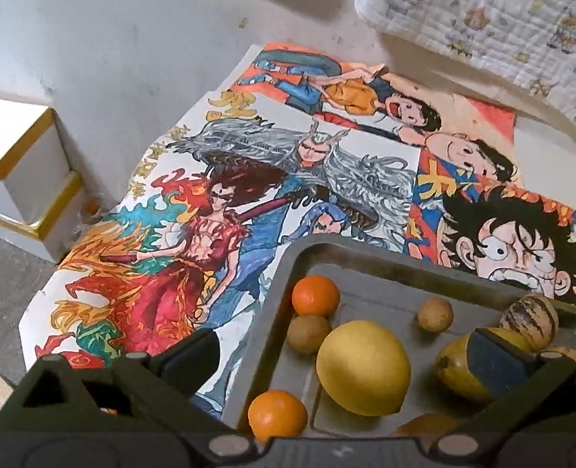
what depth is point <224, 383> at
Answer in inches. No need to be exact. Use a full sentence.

Along the camera's viewing axis, point <224, 383> is 9 in out.

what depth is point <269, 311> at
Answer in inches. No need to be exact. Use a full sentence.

Along the camera's viewing axis, point <269, 311> is 10 in out.

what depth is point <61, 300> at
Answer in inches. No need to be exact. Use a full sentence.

Along the camera's viewing axis, point <61, 300> is 10 in out.

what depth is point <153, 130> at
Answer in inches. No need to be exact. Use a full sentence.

Along the camera's viewing axis, point <153, 130> is 30 in out.

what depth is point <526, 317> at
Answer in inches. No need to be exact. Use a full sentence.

Along the camera's viewing axis, point <526, 317> is 10 in out.

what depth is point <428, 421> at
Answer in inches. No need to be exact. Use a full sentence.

Along the camera's viewing axis, point <428, 421> is 8 in out.

